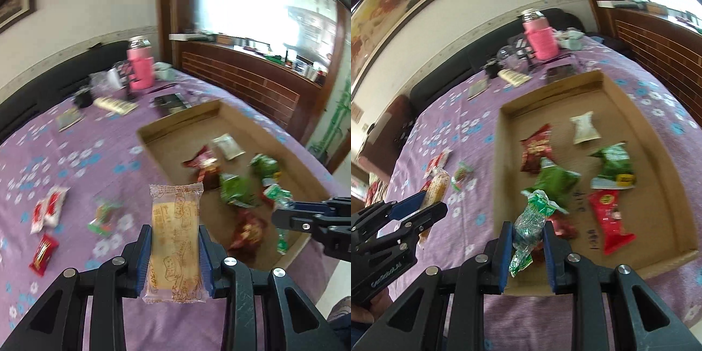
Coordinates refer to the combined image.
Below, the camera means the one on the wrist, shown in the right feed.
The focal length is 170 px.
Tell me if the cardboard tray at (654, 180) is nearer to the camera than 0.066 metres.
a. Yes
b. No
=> b
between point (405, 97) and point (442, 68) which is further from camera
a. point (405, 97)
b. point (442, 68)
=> a
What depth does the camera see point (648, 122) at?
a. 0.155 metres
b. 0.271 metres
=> a
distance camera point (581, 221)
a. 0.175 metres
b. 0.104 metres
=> a
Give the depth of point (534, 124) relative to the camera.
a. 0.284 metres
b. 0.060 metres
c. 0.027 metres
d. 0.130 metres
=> a
